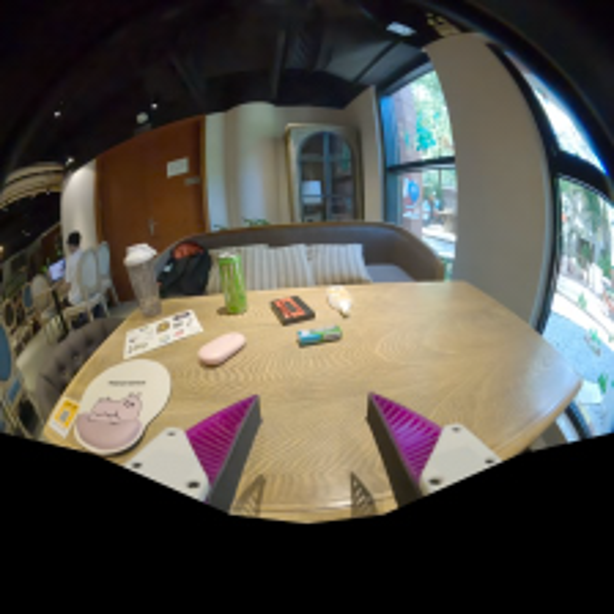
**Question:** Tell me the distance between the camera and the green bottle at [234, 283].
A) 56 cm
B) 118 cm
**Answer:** A) 56 cm

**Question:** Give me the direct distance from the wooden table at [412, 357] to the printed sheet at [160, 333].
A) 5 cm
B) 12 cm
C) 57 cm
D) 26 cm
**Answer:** C) 57 cm

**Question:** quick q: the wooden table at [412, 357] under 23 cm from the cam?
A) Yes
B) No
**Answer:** B) No

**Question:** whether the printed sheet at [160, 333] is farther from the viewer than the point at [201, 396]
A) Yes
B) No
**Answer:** A) Yes

